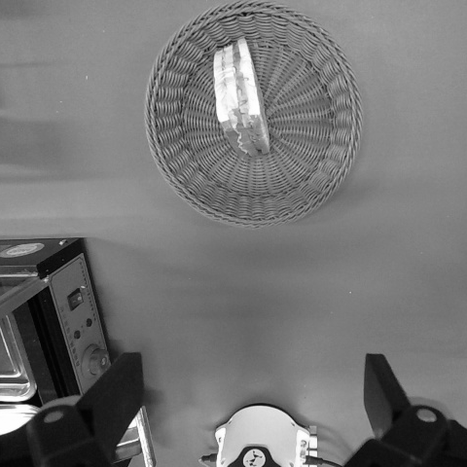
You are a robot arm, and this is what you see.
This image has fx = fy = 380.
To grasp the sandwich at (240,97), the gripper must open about 54mm.
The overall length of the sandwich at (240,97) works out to 144mm.
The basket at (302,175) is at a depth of 564mm.
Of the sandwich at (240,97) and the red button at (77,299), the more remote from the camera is the red button.
